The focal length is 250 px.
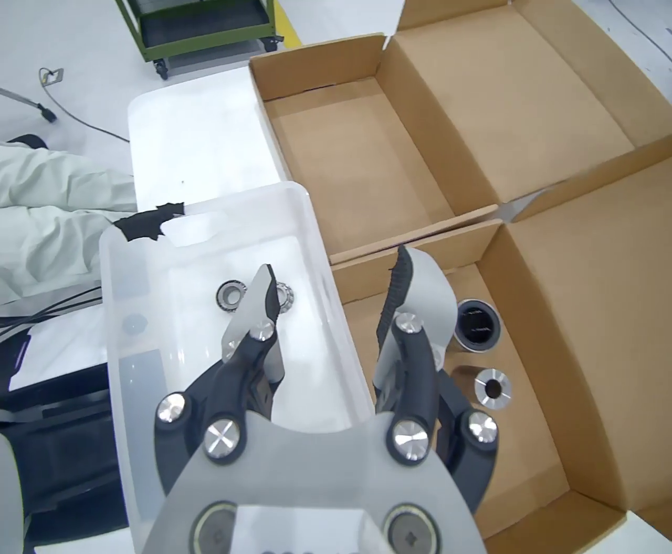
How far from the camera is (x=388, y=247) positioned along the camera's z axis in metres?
0.256

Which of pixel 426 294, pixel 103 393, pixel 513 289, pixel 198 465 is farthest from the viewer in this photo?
pixel 103 393

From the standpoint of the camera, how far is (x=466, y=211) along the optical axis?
0.319 meters

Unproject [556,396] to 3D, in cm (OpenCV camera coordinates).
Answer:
(25.1, 14.1, 24.8)

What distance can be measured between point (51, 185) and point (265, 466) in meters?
0.730

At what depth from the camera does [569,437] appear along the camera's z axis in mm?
239

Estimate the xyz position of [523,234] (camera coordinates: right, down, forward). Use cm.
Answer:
(21.2, -3.3, 25.6)

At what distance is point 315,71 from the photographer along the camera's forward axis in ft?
1.225

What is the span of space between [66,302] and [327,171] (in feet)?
2.083

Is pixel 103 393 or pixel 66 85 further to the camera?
pixel 66 85

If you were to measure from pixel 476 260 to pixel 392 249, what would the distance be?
13.4cm

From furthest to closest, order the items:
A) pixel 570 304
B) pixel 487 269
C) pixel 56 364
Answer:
pixel 56 364 > pixel 487 269 > pixel 570 304

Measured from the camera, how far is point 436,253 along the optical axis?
0.274 meters

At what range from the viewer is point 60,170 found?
0.488 meters

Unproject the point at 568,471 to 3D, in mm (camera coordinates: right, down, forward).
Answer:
(275, 231, 244)

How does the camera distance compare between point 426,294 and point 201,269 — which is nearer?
point 426,294

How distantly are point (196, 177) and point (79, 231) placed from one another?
34.1 cm

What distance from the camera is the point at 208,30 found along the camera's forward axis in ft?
3.832

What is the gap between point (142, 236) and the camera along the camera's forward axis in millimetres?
246

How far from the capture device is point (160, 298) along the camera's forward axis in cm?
30.2

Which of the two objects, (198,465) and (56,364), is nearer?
(198,465)

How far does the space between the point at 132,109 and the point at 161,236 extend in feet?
0.994

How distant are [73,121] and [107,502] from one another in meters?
1.542
